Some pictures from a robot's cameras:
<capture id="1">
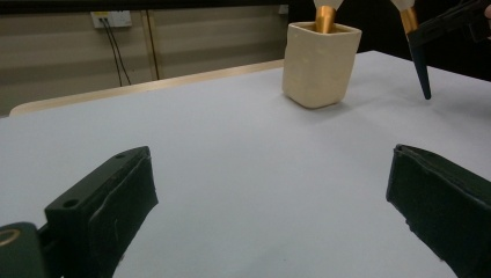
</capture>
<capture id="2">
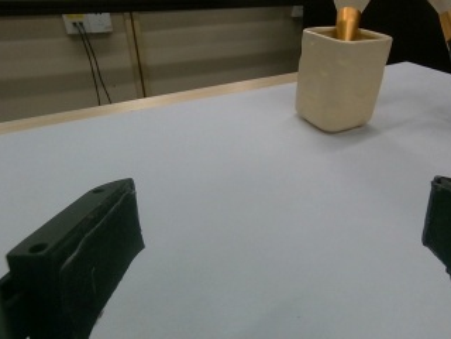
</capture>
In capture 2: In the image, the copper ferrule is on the right.
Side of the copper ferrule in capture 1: right.
